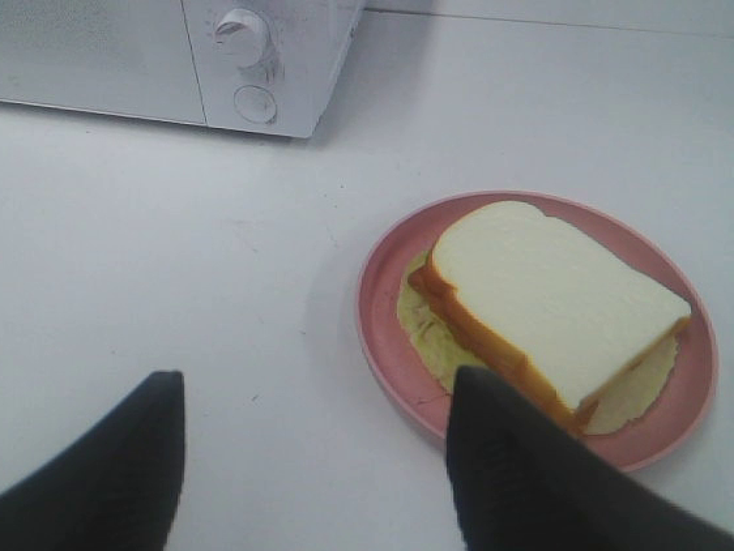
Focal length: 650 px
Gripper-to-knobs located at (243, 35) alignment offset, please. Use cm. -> left 4.3 centimeters / up 4.7 centimeters
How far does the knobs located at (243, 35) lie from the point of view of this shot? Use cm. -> 46.1 centimeters
